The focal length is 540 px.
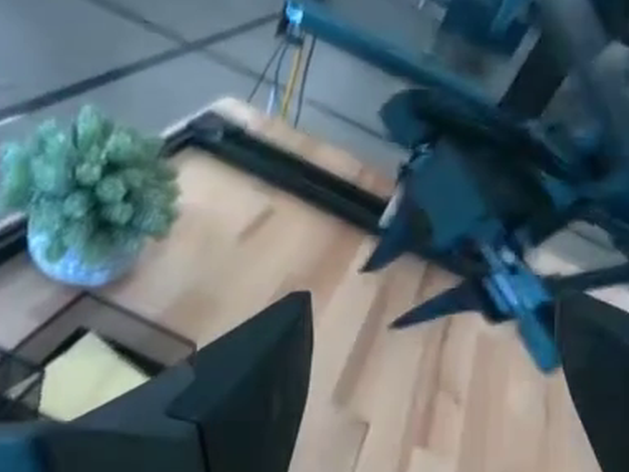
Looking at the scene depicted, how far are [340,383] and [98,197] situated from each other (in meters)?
0.267

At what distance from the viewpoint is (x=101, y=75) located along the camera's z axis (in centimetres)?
269.2

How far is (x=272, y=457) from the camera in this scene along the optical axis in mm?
83

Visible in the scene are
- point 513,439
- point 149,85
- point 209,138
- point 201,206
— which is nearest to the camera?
point 513,439

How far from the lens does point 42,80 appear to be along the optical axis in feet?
8.189

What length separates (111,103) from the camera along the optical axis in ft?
8.317

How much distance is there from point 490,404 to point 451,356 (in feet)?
0.217

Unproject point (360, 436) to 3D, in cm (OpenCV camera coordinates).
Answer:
(4.1, 17.6, 47.4)

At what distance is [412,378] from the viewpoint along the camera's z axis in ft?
1.772

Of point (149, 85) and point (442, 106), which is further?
point (149, 85)

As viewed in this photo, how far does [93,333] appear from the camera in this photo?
48.6cm

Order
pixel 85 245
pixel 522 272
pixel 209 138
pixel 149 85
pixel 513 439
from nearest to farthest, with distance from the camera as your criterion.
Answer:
1. pixel 522 272
2. pixel 85 245
3. pixel 513 439
4. pixel 209 138
5. pixel 149 85

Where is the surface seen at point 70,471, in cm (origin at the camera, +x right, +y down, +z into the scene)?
(-1.7, 1.7, 4.1)

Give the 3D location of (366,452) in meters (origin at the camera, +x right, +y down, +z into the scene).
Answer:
(0.046, 0.186, 0.463)

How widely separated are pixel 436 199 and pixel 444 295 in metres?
0.061

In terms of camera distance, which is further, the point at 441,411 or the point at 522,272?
the point at 441,411

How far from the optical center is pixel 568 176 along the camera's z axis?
0.867 feet

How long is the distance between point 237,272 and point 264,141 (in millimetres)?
277

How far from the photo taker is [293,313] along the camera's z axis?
9.4cm

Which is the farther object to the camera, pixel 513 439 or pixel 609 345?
pixel 513 439

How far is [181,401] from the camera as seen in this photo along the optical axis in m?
0.066

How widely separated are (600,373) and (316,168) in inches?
28.47

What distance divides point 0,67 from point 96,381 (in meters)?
2.485
